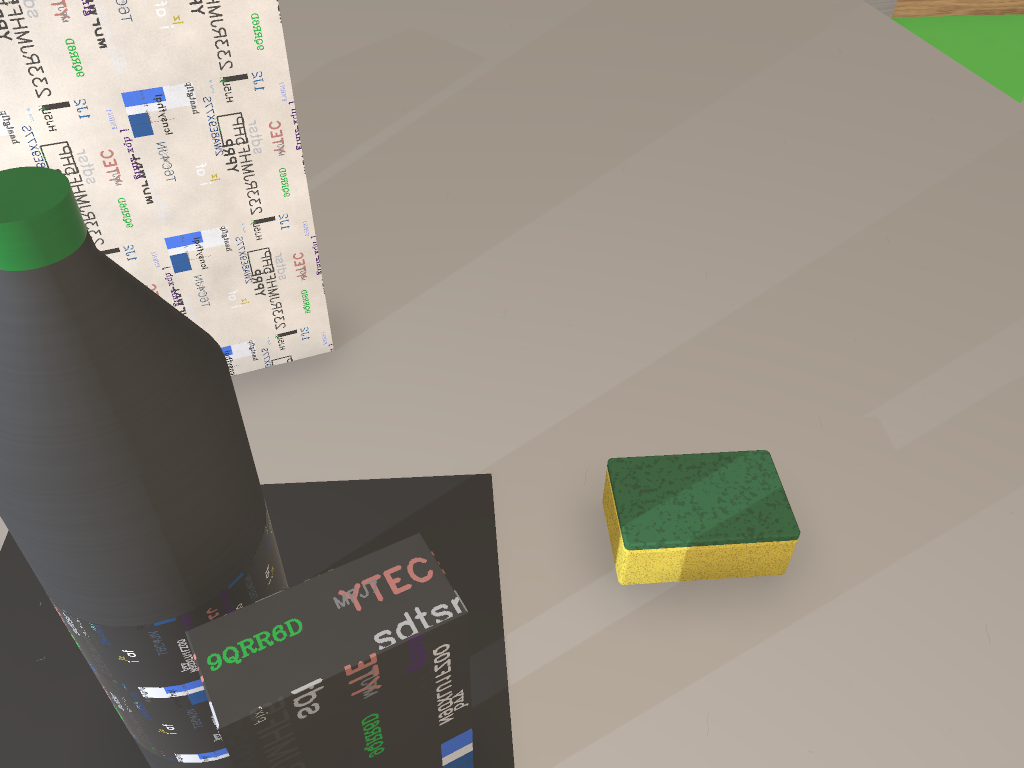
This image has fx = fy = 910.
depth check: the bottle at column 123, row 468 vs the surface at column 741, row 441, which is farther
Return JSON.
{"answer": "surface at column 741, row 441"}

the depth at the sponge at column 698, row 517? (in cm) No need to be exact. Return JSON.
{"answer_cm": 52}

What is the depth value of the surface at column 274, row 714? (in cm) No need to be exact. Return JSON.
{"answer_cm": 29}

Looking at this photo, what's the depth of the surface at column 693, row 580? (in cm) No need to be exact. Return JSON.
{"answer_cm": 53}

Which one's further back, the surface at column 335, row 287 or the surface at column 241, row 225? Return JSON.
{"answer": "surface at column 335, row 287"}

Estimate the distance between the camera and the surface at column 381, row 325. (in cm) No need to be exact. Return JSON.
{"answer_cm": 70}

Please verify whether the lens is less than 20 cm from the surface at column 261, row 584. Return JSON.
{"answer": false}

